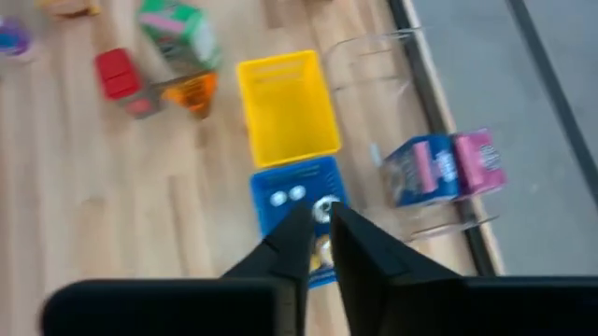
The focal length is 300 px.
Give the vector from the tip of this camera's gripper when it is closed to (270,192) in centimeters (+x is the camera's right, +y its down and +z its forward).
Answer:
(-4.7, 1.5, 30.9)

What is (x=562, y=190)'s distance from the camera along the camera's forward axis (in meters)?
1.33

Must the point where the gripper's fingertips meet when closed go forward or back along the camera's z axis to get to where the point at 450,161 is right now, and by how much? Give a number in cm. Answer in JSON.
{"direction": "forward", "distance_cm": 22.3}

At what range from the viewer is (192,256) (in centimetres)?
42.3

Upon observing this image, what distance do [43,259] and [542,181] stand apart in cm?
169.7

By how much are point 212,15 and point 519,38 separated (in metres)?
1.60

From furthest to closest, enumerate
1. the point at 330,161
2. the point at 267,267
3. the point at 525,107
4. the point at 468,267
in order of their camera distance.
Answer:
1. the point at 525,107
2. the point at 468,267
3. the point at 330,161
4. the point at 267,267

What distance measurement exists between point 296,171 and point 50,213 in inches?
13.88

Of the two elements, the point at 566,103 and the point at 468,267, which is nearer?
the point at 468,267

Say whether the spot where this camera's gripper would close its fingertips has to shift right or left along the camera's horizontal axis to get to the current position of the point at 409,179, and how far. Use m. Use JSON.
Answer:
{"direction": "right", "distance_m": 0.120}

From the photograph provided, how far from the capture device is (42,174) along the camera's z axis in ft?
1.43

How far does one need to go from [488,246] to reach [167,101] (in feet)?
1.70

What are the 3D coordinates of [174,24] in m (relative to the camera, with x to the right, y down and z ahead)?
(-0.146, -0.171, 0.359)

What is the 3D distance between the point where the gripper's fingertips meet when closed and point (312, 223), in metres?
0.02

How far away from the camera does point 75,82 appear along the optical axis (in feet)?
1.53

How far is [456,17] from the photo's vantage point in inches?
58.12

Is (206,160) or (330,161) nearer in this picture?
(330,161)

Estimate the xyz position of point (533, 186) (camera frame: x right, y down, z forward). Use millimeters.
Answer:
(1032, 78, 1322)

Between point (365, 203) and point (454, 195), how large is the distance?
0.475 ft

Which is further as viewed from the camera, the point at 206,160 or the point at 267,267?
the point at 206,160

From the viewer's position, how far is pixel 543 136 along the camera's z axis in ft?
4.50

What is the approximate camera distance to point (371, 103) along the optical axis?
0.48 meters

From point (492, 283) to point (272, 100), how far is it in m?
0.46

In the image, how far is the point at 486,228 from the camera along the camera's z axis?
43.4 centimetres

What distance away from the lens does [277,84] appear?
46.8 centimetres

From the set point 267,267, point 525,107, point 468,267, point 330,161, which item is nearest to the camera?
point 267,267

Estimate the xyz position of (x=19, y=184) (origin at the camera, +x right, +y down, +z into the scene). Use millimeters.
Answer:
(-398, 23, 432)
